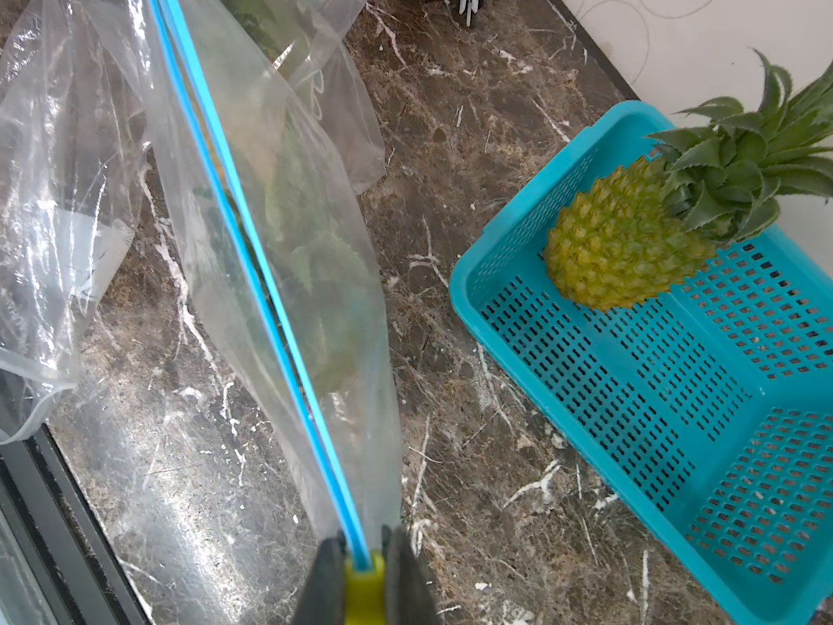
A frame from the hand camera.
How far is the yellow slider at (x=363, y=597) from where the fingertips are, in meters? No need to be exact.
approximately 0.01 meters
